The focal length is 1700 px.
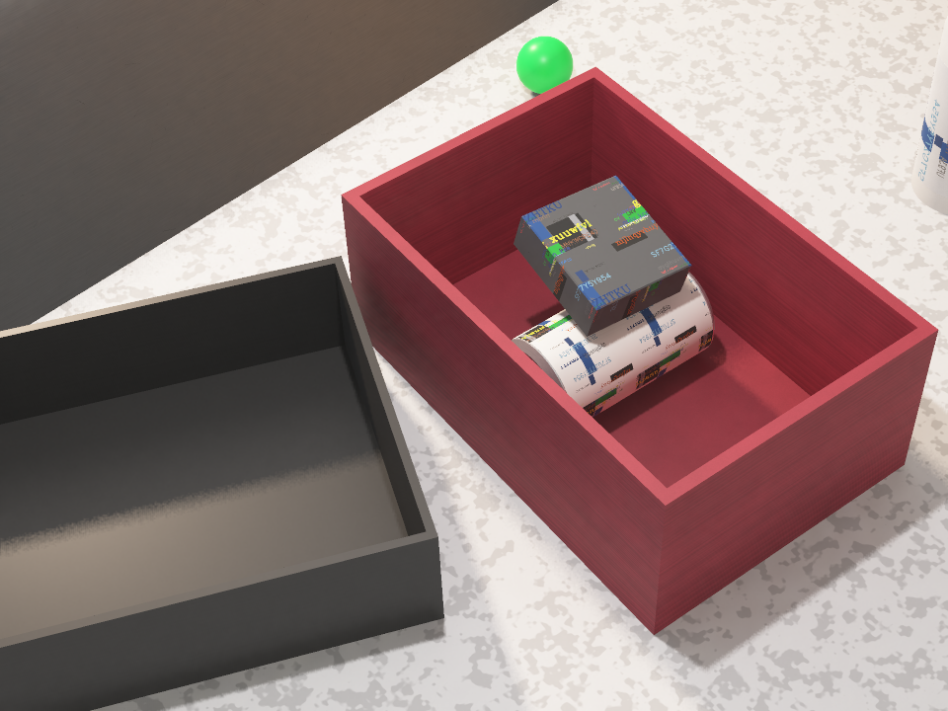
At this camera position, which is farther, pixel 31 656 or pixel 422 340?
pixel 422 340

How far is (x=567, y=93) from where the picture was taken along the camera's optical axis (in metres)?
1.098

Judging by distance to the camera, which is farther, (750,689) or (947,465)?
(947,465)

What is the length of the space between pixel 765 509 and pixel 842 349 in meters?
0.127

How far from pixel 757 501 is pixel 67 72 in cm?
70.0

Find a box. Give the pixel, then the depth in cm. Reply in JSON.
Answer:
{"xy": [601, 255], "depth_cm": 101.6}

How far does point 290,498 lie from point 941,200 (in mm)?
498

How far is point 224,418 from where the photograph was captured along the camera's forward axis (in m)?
1.071

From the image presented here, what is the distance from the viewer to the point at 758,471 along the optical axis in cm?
91.3

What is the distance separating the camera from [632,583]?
948 mm

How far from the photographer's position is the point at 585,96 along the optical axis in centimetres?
111.1

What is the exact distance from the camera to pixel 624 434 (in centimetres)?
105.3

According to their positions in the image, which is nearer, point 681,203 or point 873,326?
point 873,326

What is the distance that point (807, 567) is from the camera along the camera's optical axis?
3.235 ft

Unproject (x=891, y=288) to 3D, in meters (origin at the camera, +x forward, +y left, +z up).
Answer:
(1.135, -0.278, 0.044)

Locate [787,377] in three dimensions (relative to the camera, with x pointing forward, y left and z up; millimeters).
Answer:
(1081, -199, -14)

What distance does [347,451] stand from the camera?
1050mm

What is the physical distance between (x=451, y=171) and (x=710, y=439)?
23.3 cm
